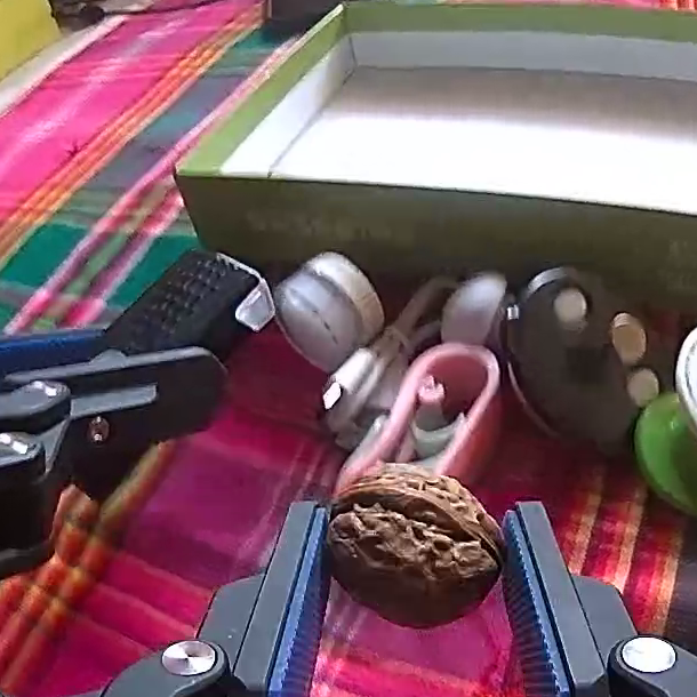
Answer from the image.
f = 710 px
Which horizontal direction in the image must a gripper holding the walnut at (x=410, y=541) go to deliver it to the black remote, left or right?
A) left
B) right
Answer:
A)
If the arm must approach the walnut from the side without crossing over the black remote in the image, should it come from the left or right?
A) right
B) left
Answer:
A)
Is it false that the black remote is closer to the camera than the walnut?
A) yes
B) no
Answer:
A)
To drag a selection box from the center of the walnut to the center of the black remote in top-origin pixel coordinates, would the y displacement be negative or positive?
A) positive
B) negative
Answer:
B)
